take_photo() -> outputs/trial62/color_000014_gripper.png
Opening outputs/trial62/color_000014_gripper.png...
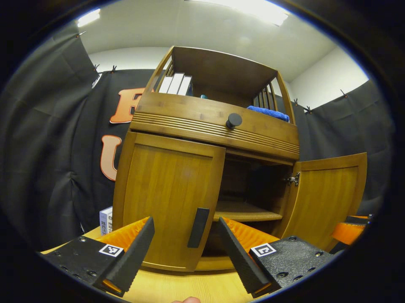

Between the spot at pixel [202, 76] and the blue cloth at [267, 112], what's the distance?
Best guess: 51.7 cm.

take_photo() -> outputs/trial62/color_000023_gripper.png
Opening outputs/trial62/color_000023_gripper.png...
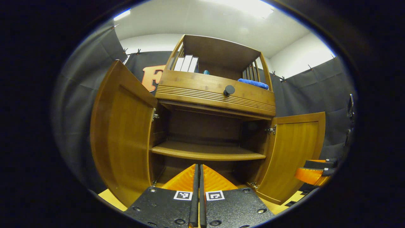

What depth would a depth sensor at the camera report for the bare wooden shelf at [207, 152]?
Close to 45.9 cm.

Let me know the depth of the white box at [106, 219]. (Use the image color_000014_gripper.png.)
The depth is 35.9 cm.

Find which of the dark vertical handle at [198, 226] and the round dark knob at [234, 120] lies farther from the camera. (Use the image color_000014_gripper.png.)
Looks like the round dark knob.

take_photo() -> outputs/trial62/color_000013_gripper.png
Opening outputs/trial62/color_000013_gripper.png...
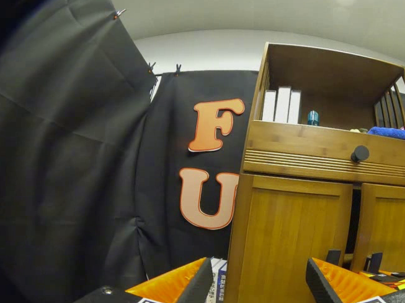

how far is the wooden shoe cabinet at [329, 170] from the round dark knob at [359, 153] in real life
That's roughly 9.0 cm.

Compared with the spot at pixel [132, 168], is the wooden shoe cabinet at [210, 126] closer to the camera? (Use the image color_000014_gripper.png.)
no

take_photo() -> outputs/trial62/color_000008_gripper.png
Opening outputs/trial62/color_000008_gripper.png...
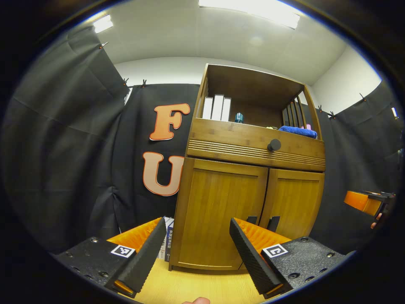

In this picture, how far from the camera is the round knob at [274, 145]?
Approximately 39.4 cm.

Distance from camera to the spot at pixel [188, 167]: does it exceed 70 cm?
no

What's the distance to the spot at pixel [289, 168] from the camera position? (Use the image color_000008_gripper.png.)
I'd say 40.7 cm.

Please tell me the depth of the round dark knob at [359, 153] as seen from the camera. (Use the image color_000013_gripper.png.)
The round dark knob at [359, 153] sits about 34.1 cm away.

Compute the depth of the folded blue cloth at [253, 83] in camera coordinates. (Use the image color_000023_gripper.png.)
It's roughly 45.6 cm from the lens.

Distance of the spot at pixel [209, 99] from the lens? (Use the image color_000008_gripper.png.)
Approximately 59.6 cm.

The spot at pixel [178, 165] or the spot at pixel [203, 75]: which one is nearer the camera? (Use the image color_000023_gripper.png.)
The spot at pixel [203, 75], it seems.

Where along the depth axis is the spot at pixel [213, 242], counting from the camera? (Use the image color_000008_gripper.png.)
Its depth is about 36.4 cm.

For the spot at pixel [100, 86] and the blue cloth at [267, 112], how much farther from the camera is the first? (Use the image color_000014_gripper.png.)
That's about 28.7 cm.

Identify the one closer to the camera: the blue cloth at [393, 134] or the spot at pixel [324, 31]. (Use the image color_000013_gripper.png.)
The closer one is the blue cloth at [393, 134].

